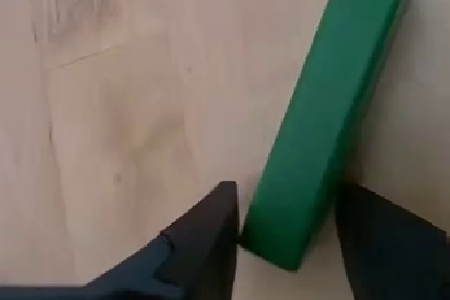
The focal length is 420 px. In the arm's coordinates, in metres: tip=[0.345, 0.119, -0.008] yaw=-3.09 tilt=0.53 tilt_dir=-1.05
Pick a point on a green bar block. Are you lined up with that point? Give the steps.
Green bar block: pixel (335, 95)
Where the gripper would land: (292, 204)
Offset right in the picture ≈ 0.013 m
Offset up in the picture ≈ 0.023 m
Picture right, in the arm's axes = (cos(yaw), sin(yaw)) = (cos(-3.09), sin(-3.09)) = (-0.999, -0.052)
Picture up, in the arm's axes = (-sin(yaw), cos(yaw)) = (0.052, -0.999)
Move = offset right · picture right + offset up · picture up = 0.013 · (-0.999, -0.052) + 0.023 · (0.052, -0.999) = (-0.012, -0.024) m
Goal = tip + move = (0.345, 0.119) + (-0.012, -0.024) = (0.333, 0.095) m
Distance to move = √((-0.012)² + (-0.024)²) = 0.027 m
Lined up (within 0.02 m)? 0.027 ≥ 0.02, so no
